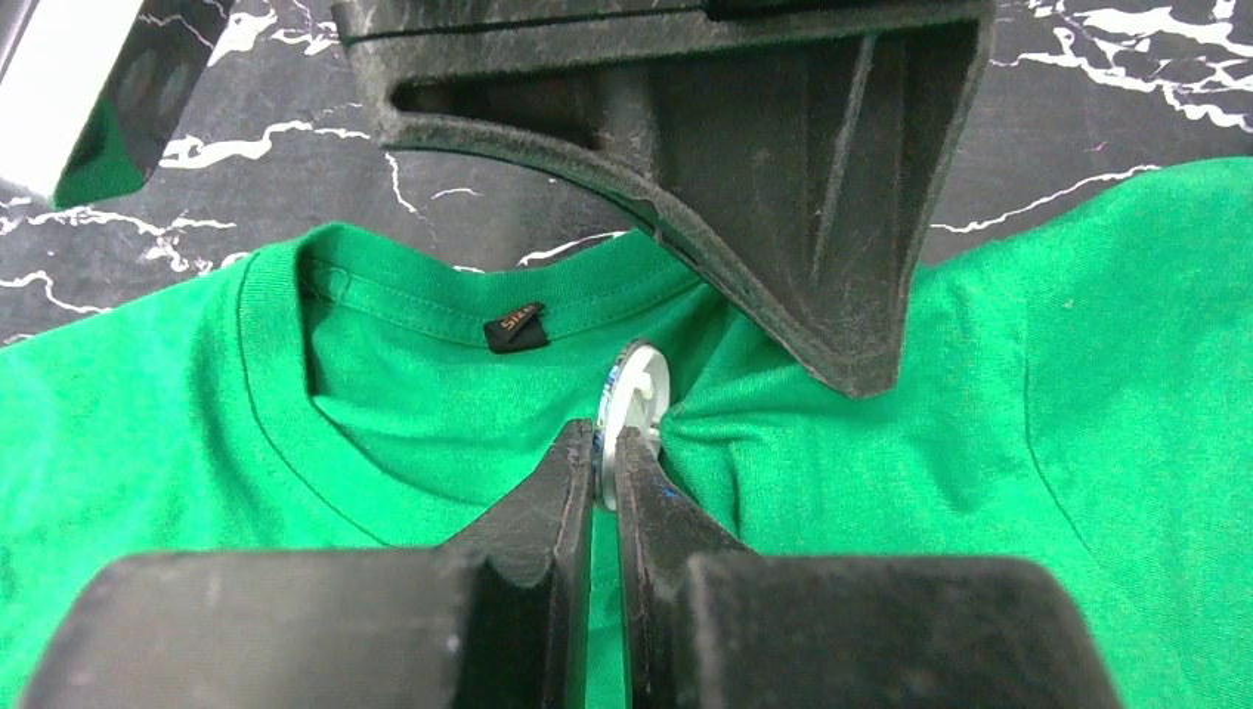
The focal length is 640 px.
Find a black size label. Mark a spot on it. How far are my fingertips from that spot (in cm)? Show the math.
Where the fingertips would meet: at (604, 436), depth ≈ 14.9 cm
Black size label: at (516, 327), depth ≈ 18.6 cm
Forward = object depth − fingertip depth = 18.6 − 14.9 = 3.7 cm
Right of the fingertips ≈ -2.6 cm
Down from the fingertips ≈ -2.7 cm
Total distance = √(forward² + right² + down²) = √(3.7² + (-2.6)² + (-2.7)²) = 5.3 cm
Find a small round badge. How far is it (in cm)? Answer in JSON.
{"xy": [644, 387], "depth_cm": 14.8}
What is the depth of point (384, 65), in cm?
7.6
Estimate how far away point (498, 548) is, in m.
0.077
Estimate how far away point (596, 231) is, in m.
0.201
